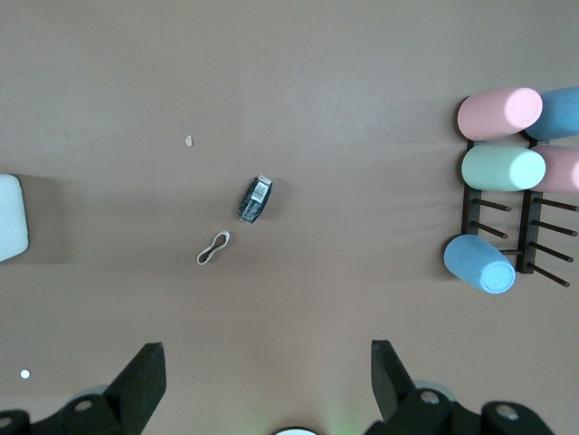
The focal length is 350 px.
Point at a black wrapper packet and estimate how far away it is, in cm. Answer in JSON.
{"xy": [256, 198], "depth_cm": 55.6}
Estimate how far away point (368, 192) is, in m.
0.612
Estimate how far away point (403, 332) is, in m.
0.668
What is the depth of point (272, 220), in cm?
62.5
